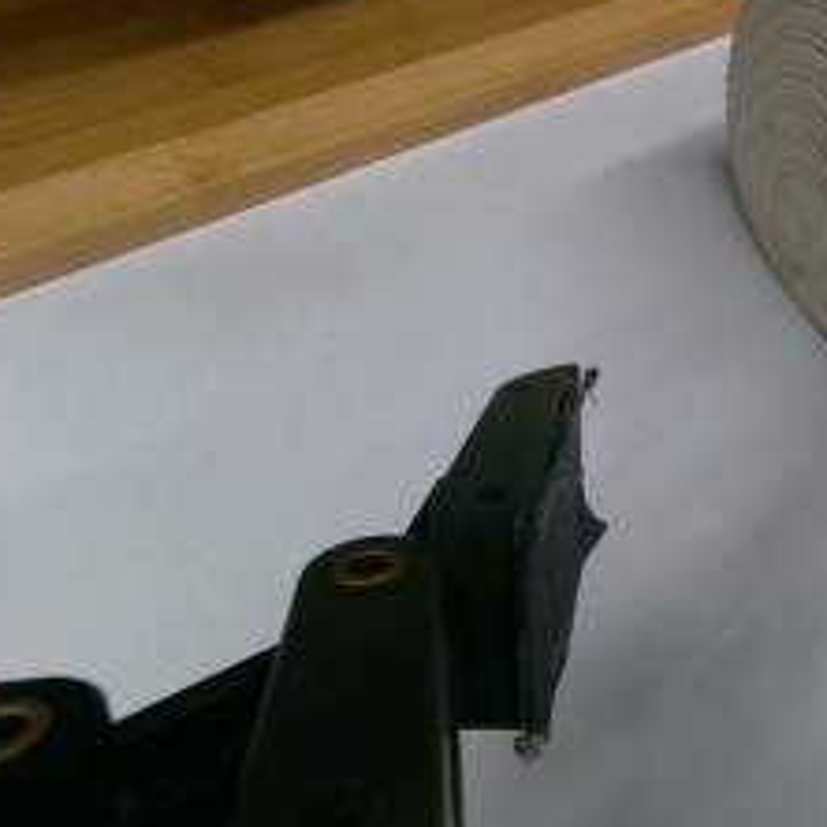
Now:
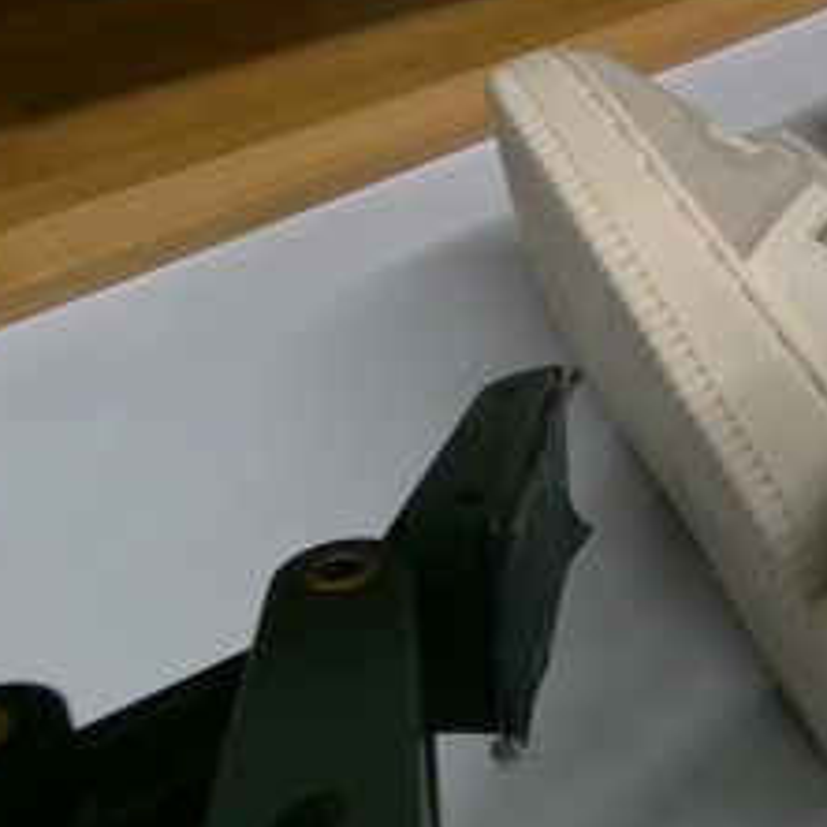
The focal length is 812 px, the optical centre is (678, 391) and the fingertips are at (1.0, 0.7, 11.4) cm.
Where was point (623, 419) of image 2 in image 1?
out of view
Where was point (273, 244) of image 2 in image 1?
[468, 149]
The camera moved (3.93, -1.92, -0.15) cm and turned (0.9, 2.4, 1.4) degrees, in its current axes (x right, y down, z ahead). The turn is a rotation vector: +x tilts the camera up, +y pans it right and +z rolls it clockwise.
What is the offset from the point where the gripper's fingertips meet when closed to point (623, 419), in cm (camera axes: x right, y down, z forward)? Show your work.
Same point in image 1: out of view, so can't triangulate
Depth ≈ 17.6 cm
Right of the camera = (x - centre x) * depth / focal length = (623 - 678) * 17.6 / 812 = -1.2 cm
Down from the camera = (y - centre y) * depth / focal length = (419 - 391) * 17.6 / 812 = 0.6 cm
Offset = (right, down, depth) - fingertips = (-1.2, 0.6, 17.6) - (1.0, 0.7, 11.4) = (-2.2, -0.1, 6.2) cm
If I closed now, would that point be between the fingertips? no
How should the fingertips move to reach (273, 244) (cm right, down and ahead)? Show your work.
Same point in image 1: (468, 149)
Lens distortion: small
Corrected for the turn = (468, 149) rotated by (-0.9, -2.4, -1.4) degrees = (427, 166)
Parallax in x = 427 - 273 = 154 px
Pixels from centre = 427 - 678 = -251 px
Depth = (focal length * move right - pixels from centre * move ahead) / parallax = (812 * 3.93 - (-251) * (-0.15)) / 154 = (3191.16 - 37.65) / 154 = 3153.51 / 154 = 20.5 cm
Right of the camera = (x - centre x) * depth / focal length = (273 - 678) * 20.5 / 812 = -10.2 cm
Down from the camera = (y - centre y) * depth / focal length = (244 - 391) * 20.5 / 812 = -3.7 cm
Offset = (right, down, depth) - fingertips = (-10.2, -3.7, 20.5) - (1.0, 0.7, 11.4) = (-11.2, -4.4, 9.1) cm
If I closed now, would that point be between the fingertips? no
